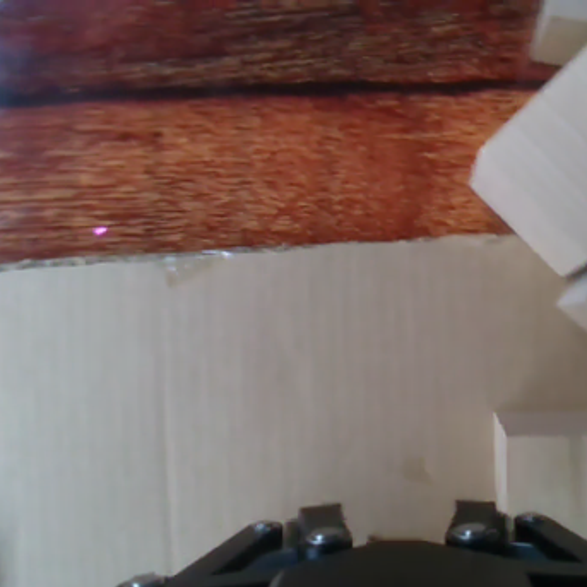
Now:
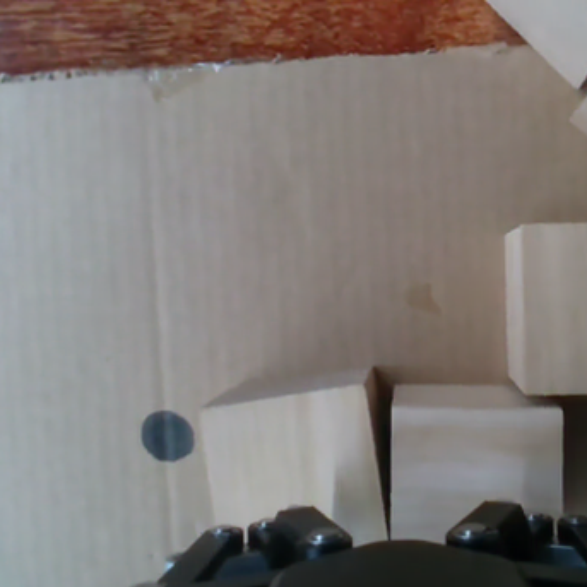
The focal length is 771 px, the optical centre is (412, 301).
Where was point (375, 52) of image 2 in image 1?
[374, 238]
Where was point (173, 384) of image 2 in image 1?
[181, 550]
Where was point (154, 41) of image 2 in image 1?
[169, 228]
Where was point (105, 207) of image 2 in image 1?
[120, 385]
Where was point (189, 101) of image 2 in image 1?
[200, 286]
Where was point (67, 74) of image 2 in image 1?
[87, 260]
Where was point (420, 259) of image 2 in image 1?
[415, 434]
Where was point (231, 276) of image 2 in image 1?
[238, 449]
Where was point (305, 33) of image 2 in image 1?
[310, 220]
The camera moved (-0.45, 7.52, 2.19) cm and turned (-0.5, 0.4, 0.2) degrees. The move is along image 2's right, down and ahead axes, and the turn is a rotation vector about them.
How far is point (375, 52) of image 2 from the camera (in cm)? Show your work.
In image 1: (374, 238)
Lens distortion: small
Corrected for the turn = (374, 238) rotated by (0.5, -0.4, -0.2) degrees = (368, 231)
Parallax in y = 231 - 52 = 179 px
Pixels from centre = 231 - 301 = -70 px
Depth = (focal length * move down - pixels from centre * move ahead) / parallax = (771 * 7.52 - (-70) * 2.19) / 179 = (5797.92 - (-153.3)) / 179 = 5951.22 / 179 = 33.2 cm
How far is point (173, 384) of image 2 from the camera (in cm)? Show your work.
In image 1: (181, 550)
Lens distortion: small
Corrected for the turn = (181, 550) rotated by (0.5, -0.4, -0.2) degrees = (177, 544)
Parallax in y = 544 - 384 = 160 px
Pixels from centre = 544 - 301 = 243 px
Depth = (focal length * move down - pixels from centre * move ahead) / parallax = (771 * 7.52 - 243 * 2.19) / 160 = (5797.92 - 532.17) / 160 = 5265.75 / 160 = 32.9 cm
